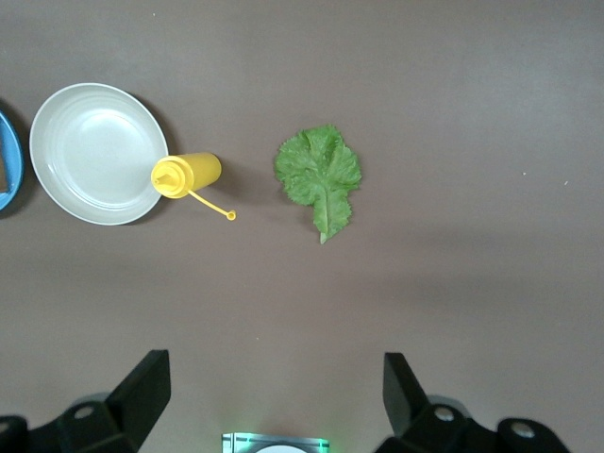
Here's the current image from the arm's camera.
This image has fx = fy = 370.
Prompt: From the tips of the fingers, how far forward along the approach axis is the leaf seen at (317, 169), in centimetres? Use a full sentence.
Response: The axial distance from the jaws to the leaf seen at (317, 169) is 36.8cm.

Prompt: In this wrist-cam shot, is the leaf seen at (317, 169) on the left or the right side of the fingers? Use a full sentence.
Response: The side of the gripper that the leaf seen at (317, 169) is on is the right.

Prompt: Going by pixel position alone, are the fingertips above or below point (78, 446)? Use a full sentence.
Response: The fingertips appear above point (78, 446) in the photo.

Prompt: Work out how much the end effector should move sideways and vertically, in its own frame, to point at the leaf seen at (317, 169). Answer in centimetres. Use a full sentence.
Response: The in-plane displacement from the gripper axis to the leaf seen at (317, 169) amounts to 3.3cm to the right and 10.1cm up.

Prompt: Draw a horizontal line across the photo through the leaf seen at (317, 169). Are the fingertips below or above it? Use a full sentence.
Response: In the photo, the fingertips are below the leaf seen at (317, 169).

